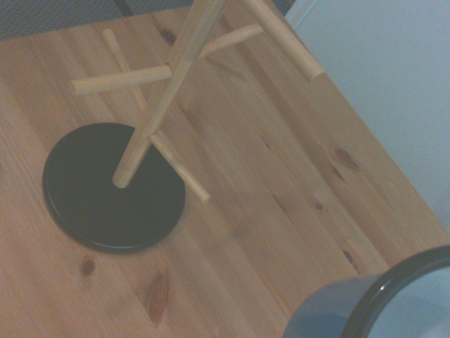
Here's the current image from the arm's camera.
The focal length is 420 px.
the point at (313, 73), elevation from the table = 309 mm.
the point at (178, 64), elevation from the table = 219 mm.
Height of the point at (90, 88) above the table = 216 mm.
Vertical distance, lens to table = 436 mm.
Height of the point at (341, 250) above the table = 0 mm.
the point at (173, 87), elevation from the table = 195 mm.
